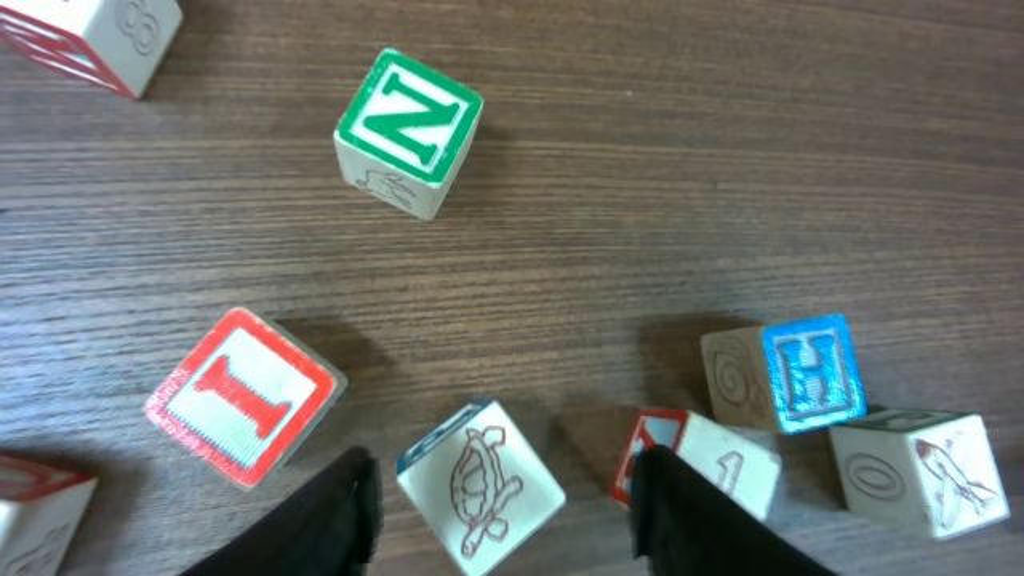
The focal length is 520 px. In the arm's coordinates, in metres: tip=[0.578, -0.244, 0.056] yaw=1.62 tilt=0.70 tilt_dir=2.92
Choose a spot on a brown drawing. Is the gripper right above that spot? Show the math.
Brown drawing: at (485, 490)
Where the gripper would land: (481, 455)
Error right in the picture ≈ 0.002 m
Error up in the picture ≈ -0.008 m
Picture right, in the arm's axes = (cos(yaw), sin(yaw)) = (cos(1.62), sin(1.62)) = (-0.049, 0.999)
Picture up, in the arm's axes = (-sin(yaw), cos(yaw)) = (-0.999, -0.049)
Move = error right · picture right + error up · picture up = 0.002 · (-0.049, 0.999) + (-0.008) · (-0.999, -0.049) = (0.008, 0.002) m
Target = tip + move = (0.578, -0.244) + (0.008, 0.002) = (0.586, -0.242) m
Length of the move = √(0.008² + 0.002²) = 0.008 m
Lined up (within 0.02 m)? 0.008 < 0.02, so yes
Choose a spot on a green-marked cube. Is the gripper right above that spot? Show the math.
Green-marked cube: at (407, 127)
Where the gripper would land: (481, 455)
Error right in the picture ≈ -0.022 m
Error up in the picture ≈ 0.082 m
Picture right, in the arm's axes = (cos(yaw), sin(yaw)) = (cos(1.62), sin(1.62)) = (-0.049, 0.999)
Picture up, in the arm's axes = (-sin(yaw), cos(yaw)) = (-0.999, -0.049)
Move = error right · picture right + error up · picture up = -0.022 · (-0.049, 0.999) + 0.082 · (-0.999, -0.049) = (-0.081, -0.026) m
Target = tip + move = (0.578, -0.244) + (-0.081, -0.026) = (0.497, -0.270) m
Length of the move = √((-0.081)² + (-0.026)²) = 0.085 m
Lined up (within 0.02 m)? 0.085 ≥ 0.02, so no
